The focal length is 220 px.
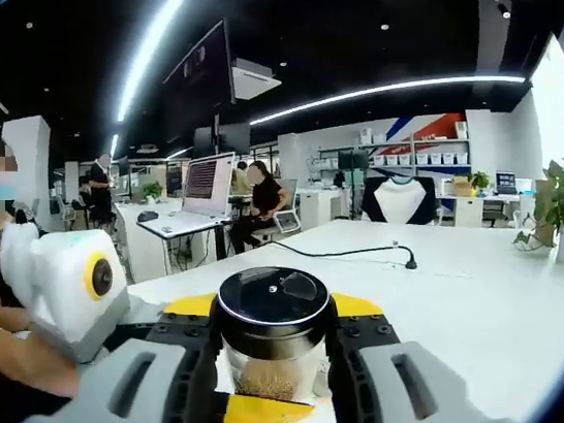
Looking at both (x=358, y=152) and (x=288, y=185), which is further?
(x=358, y=152)

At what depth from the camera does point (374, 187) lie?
1.253 meters

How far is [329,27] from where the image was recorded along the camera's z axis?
192.7cm

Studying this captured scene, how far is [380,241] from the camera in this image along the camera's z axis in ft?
2.600

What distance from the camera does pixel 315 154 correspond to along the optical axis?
5.714 metres

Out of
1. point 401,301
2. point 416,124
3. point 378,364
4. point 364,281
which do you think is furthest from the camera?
point 416,124

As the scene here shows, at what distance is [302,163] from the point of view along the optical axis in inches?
225.74

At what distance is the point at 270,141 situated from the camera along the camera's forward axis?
19.920ft

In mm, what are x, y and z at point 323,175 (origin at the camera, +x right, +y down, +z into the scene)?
(1102, -928, 5586)

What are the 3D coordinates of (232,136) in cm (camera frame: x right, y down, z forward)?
(-48.3, -73.8, 201.8)

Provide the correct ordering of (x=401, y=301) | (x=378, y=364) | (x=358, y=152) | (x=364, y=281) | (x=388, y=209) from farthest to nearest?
(x=358, y=152)
(x=388, y=209)
(x=364, y=281)
(x=401, y=301)
(x=378, y=364)

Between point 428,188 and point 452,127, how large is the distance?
4218mm

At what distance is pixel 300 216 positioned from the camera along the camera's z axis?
148.72 inches

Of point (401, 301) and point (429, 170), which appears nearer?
point (401, 301)

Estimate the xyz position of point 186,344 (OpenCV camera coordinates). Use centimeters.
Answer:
(-3.2, 4.6, 5.9)

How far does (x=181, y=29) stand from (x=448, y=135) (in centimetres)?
529.9

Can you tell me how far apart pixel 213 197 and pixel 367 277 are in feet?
1.982

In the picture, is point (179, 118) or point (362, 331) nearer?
point (362, 331)

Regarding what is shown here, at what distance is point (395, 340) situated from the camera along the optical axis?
2.31 inches

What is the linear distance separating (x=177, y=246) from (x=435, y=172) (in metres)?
4.973

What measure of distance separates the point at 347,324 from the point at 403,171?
17.011ft

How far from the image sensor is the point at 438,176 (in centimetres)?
375.5

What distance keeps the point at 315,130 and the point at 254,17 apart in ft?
13.924
